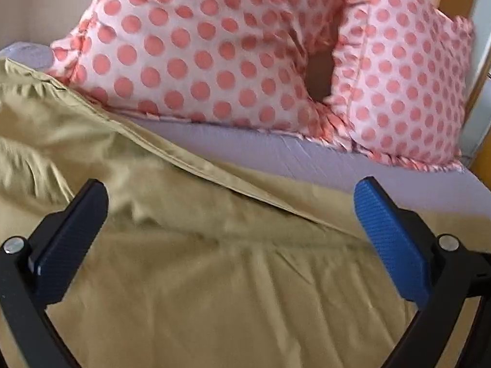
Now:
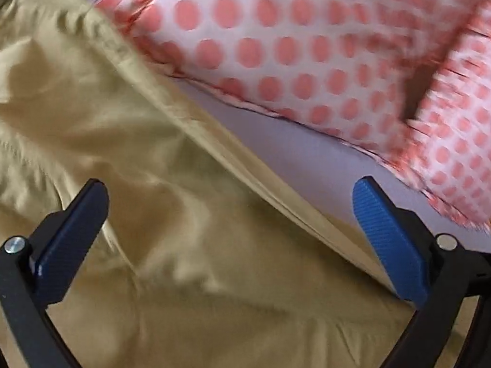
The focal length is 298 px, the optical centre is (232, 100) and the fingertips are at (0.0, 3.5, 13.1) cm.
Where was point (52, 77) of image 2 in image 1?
[19, 120]
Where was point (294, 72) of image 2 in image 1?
[189, 85]
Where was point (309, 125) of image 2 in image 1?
[219, 122]
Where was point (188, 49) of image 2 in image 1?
[108, 88]
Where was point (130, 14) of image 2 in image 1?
[66, 76]
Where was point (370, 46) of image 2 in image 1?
[246, 47]
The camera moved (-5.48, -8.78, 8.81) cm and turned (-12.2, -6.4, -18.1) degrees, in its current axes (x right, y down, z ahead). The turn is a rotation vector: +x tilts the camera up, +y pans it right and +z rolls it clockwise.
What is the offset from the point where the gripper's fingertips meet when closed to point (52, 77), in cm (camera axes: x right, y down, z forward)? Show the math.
Match in image 1: (19, 120)
Lens distortion: too large to triangulate
Depth ≈ 19.3 cm
Right of the camera ≈ -13.5 cm
Down from the camera ≈ -1.7 cm
From the fingertips = (right, down, depth) − fingertips = (-13.5, -1.7, 19.3) − (0.0, 3.5, 13.1) = (-13.5, -5.2, 6.2) cm
If I closed now, would that point be between the fingertips? no
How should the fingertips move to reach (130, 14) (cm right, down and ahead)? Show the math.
Match in image 1: (66, 76)
Lens distortion: too large to triangulate
Depth ≈ 28.3 cm
Right of the camera ≈ -10.4 cm
Down from the camera ≈ -8.7 cm
From the fingertips = (right, down, depth) − fingertips = (-10.4, -8.7, 28.3) − (0.0, 3.5, 13.1) = (-10.4, -12.2, 15.2) cm
If I closed now, would that point be between the fingertips? no
